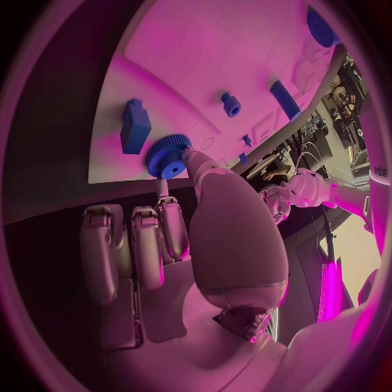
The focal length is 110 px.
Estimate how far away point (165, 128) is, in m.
0.097
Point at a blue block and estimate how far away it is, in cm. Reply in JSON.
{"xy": [134, 124], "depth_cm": 5.0}
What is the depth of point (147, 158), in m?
0.118
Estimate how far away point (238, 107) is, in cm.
7.3
